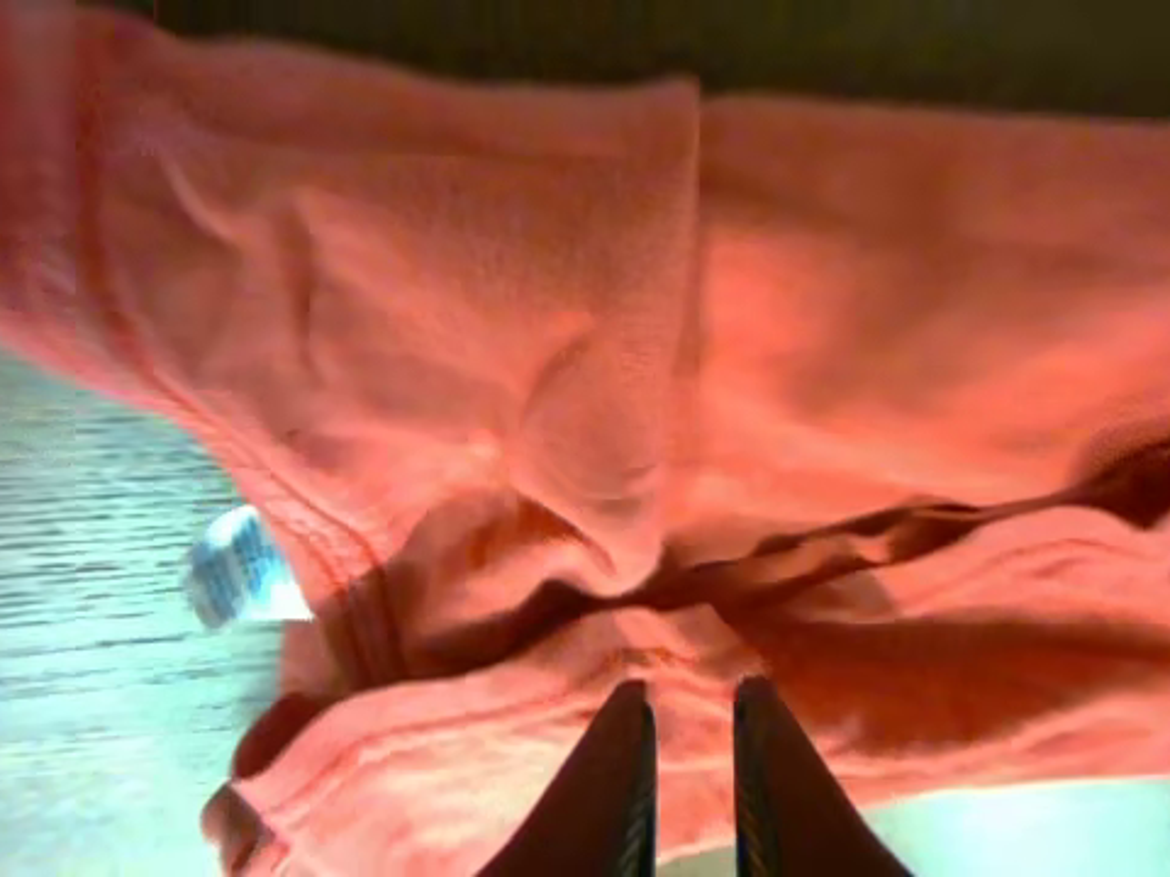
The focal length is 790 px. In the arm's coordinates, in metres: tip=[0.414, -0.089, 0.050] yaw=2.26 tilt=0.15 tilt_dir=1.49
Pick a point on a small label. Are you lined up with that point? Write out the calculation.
Small label: pixel (237, 566)
Spot straight below the gripper: (673, 545)
Error right in the picture ≈ -0.074 m
Error up in the picture ≈ -0.011 m
Picture right, in the arm's axes = (cos(yaw), sin(yaw)) = (cos(2.26), sin(2.26)) = (-0.636, 0.772)
Picture up, in the arm's axes = (-sin(yaw), cos(yaw)) = (-0.772, -0.636)
Move = error right × picture right + error up × picture up = -0.074 × (-0.636, 0.772) + (-0.011) × (-0.772, -0.636) = (0.056, -0.050) m
New position = tip + move = (0.414, -0.089) + (0.056, -0.050) = (0.470, -0.139) m
Length of the move = √(0.056² + (-0.050)²) = 0.075 m
Lined up (within 0.02 m)? 0.075 ≥ 0.02, so no
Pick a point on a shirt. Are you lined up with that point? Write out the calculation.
Shirt: pixel (895, 317)
Spot straight below the gripper: (673, 545)
Error right in the picture ≈ 0.027 m
Error up in the picture ≈ 0.040 m
Picture right, in the arm's axes = (cos(yaw), sin(yaw)) = (cos(2.26), sin(2.26)) = (-0.636, 0.772)
Picture up, in the arm's axes = (-sin(yaw), cos(yaw)) = (-0.772, -0.636)
Move = error right × picture right + error up × picture up = 0.027 × (-0.636, 0.772) + 0.040 × (-0.772, -0.636) = (-0.048, -0.005) m
New position = tip + move = (0.414, -0.089) + (-0.048, -0.005) = (0.366, -0.094) m
Length of the move = √((-0.048)² + (-0.005)²) = 0.048 m
Lined up (within 0.02 m)? 0.048 ≥ 0.02, so no
